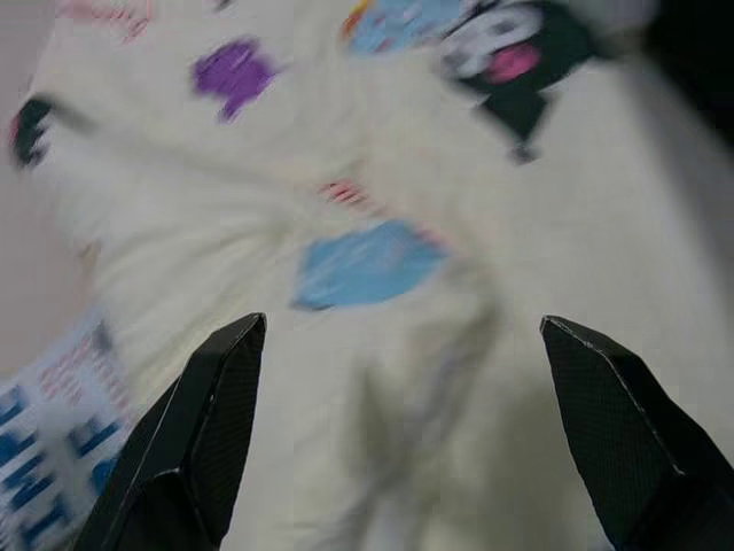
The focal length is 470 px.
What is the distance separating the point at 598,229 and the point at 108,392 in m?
0.411

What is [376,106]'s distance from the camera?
45.2 centimetres

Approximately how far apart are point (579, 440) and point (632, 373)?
0.020 meters

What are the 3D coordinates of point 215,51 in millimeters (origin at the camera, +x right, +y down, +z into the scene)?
(-175, -248, 535)

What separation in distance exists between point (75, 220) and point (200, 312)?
0.158 m

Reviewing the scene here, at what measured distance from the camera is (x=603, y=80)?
40.1 cm

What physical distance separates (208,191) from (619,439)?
325mm

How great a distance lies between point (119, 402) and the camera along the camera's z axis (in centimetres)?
38.8

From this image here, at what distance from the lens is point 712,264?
0.317 m

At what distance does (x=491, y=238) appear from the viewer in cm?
35.7

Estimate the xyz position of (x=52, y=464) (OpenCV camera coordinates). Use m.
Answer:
(-0.258, 0.160, 0.382)

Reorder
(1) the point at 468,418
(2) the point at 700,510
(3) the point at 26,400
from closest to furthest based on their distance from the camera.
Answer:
(2) the point at 700,510
(1) the point at 468,418
(3) the point at 26,400

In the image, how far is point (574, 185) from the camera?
0.363 meters

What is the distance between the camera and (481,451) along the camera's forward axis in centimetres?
28.4

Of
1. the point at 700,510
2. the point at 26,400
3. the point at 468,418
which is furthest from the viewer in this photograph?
the point at 26,400

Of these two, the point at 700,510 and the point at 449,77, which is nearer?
the point at 700,510

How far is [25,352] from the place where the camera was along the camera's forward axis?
446mm

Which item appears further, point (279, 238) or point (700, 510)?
point (279, 238)

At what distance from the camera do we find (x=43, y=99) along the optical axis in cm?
48.6

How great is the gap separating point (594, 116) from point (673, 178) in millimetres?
80

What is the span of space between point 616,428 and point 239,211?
29.5 cm

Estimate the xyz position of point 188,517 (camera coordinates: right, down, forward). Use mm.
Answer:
(-27, 37, 70)

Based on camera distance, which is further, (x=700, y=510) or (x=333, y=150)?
(x=333, y=150)
